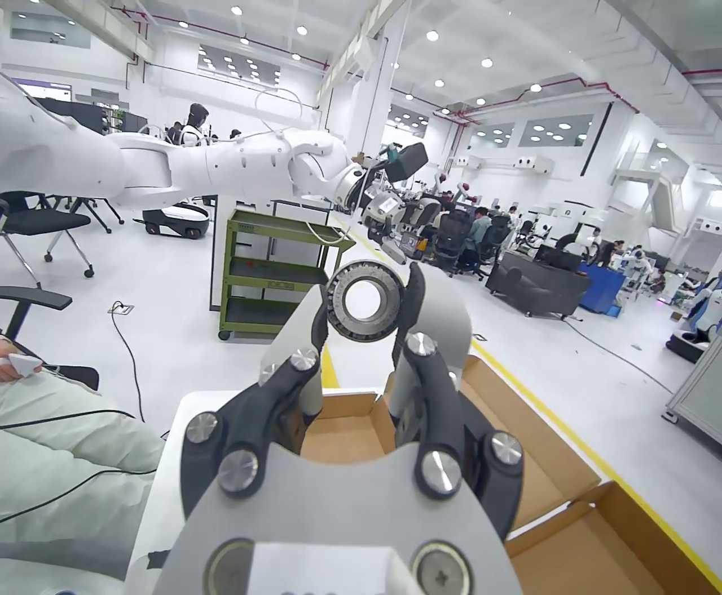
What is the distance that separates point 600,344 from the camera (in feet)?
7.340

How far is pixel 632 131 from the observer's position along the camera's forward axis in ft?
12.741

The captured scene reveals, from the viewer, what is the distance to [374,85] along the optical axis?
4.379 metres

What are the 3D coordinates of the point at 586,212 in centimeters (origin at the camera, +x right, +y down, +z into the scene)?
(201.4, -61.4, 222.0)

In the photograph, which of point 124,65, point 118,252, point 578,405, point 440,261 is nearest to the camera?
point 578,405

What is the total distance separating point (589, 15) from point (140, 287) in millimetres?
5421

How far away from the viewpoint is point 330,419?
1.938 feet

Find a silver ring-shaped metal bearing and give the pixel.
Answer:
(366,329)

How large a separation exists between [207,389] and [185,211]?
2.463 metres

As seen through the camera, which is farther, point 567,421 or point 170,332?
point 170,332

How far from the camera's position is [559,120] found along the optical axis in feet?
15.648

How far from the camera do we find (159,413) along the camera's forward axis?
1109 millimetres

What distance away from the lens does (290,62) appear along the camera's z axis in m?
5.879

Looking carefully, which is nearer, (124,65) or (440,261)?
(440,261)

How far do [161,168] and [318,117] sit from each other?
6.842 meters

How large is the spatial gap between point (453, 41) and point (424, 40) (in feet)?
1.774

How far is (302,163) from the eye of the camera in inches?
17.50

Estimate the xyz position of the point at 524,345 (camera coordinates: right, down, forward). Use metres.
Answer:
(1.319, 0.483, 2.038)
